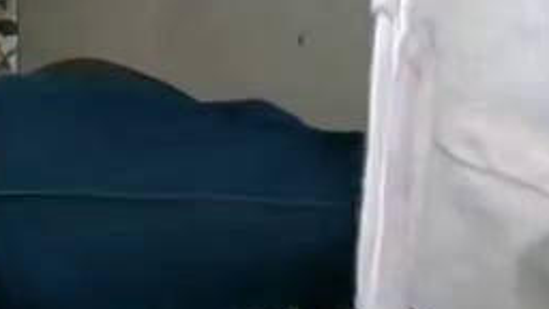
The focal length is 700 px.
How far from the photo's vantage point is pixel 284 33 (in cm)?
137.5

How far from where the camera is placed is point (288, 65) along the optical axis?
135.3 cm

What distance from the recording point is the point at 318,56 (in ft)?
4.314

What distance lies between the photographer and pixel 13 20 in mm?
1959

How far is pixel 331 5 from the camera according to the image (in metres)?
1.321

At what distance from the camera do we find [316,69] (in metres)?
1.312

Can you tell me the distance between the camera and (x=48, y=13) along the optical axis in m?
1.870

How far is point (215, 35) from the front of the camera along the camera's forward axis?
1.488 meters

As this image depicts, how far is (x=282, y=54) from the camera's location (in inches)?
53.92
